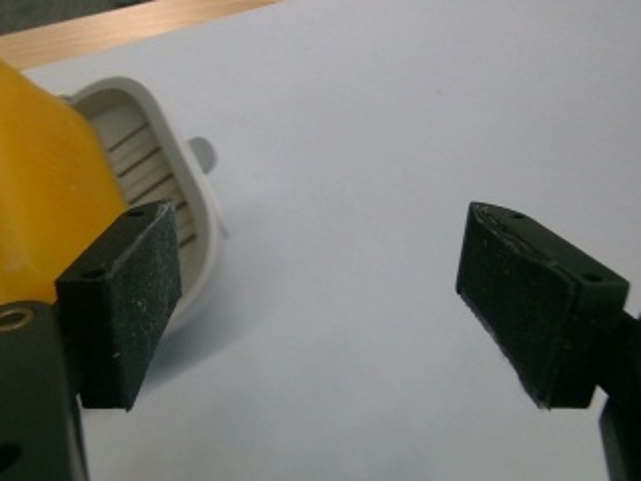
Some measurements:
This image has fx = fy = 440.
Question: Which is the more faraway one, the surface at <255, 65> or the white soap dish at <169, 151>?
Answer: The surface at <255, 65>

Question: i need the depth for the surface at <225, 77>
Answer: Roughly 294 mm

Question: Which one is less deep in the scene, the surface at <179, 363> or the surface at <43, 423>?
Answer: The surface at <43, 423>

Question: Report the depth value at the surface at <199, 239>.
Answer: Roughly 186 mm

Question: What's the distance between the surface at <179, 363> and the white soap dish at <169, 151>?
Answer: Roughly 100 mm

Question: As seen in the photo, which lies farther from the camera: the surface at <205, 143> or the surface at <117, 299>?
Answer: The surface at <205, 143>

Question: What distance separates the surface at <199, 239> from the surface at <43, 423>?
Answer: Roughly 139 mm

